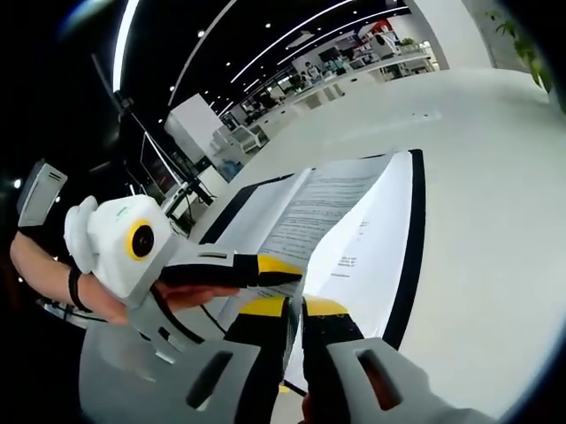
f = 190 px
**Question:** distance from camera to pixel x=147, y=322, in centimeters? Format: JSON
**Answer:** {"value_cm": 8.8}

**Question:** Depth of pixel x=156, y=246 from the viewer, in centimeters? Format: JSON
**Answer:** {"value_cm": 10.7}

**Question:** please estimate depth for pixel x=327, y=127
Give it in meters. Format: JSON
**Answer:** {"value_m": 0.532}

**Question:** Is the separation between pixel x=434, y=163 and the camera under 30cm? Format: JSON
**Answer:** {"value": true}

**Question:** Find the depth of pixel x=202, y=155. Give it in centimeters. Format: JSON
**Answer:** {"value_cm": 399.6}

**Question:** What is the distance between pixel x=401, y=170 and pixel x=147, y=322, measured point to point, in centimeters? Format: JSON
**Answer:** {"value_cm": 31.1}

